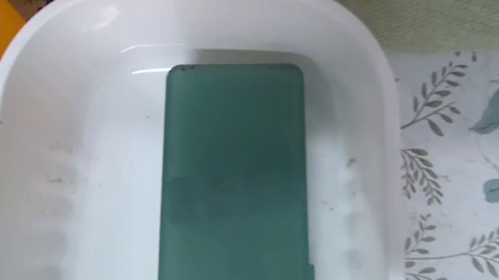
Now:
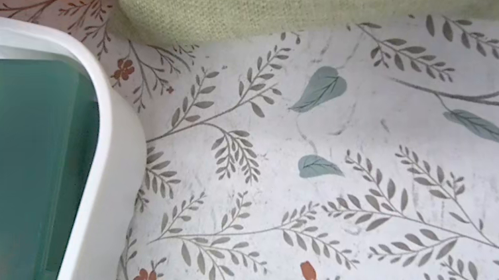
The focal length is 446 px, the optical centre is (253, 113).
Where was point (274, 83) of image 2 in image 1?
[451, 101]
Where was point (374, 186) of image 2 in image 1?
out of view
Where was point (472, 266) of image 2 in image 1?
out of view
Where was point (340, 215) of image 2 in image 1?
out of view
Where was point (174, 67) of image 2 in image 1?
hidden
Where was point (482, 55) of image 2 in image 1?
out of view
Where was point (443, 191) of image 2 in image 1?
out of view
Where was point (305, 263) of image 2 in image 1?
out of view
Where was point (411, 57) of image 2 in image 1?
out of view
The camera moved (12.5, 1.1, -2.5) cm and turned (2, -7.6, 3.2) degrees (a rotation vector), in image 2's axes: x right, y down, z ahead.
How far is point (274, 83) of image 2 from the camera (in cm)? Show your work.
Match in image 1: (451, 101)
Lens distortion: small
Corrected for the turn = (451, 101) rotated by (-2, 7.6, -3.2) degrees = (526, 103)
Parallax in x = 526 - 274 = 252 px
Pixels from centre = 526 - 253 = 273 px
Depth = (focal length * move right - pixels from centre * move ahead) / parallax = (446 * 12.5 - 273 * (-2.5)) / 252 = (5575 - (-682.5)) / 252 = 6257.5 / 252 = 24.8 cm
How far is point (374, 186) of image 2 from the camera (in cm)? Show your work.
Match in image 1: out of view, so can't triangulate
Depth ~ 22.3 cm
